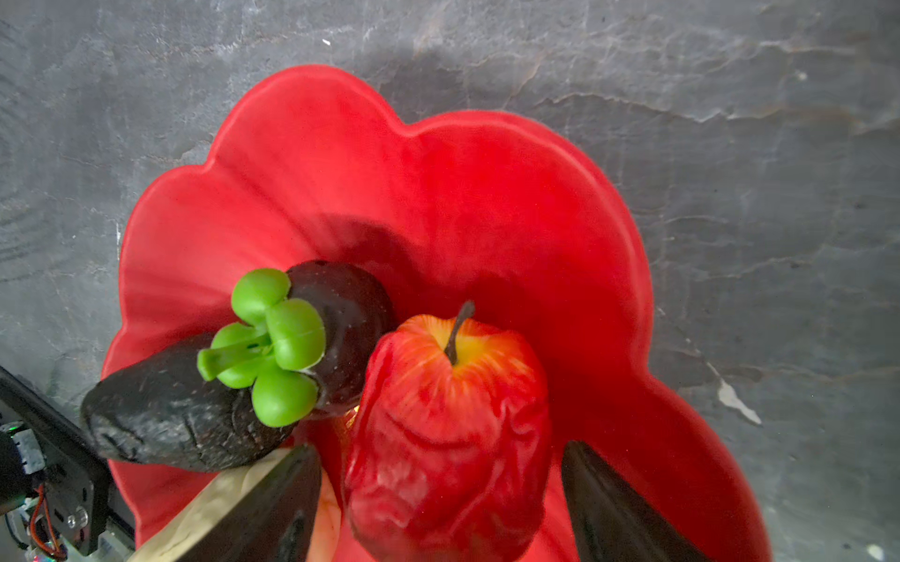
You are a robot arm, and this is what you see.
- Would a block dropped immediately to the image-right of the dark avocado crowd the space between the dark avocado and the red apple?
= yes
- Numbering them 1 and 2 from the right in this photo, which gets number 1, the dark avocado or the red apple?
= the red apple
